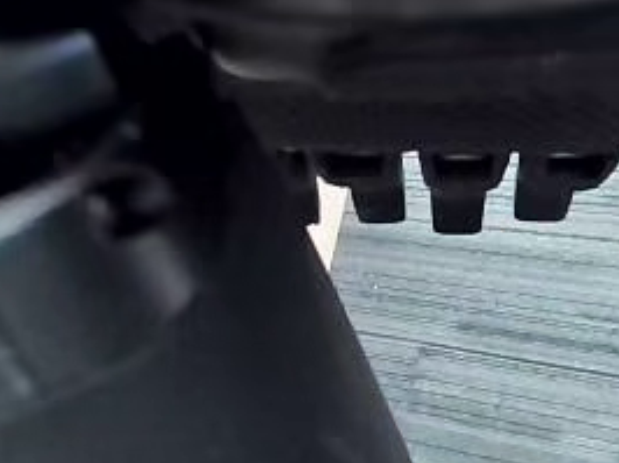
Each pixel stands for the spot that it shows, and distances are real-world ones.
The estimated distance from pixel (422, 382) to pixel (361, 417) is 0.615 m.
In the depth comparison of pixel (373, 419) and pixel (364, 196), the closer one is pixel (373, 419).
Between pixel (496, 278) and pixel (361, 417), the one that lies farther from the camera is pixel (496, 278).
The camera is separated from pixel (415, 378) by 0.660 m.
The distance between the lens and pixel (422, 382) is 0.656 m.
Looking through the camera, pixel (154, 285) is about 0.052 m away.
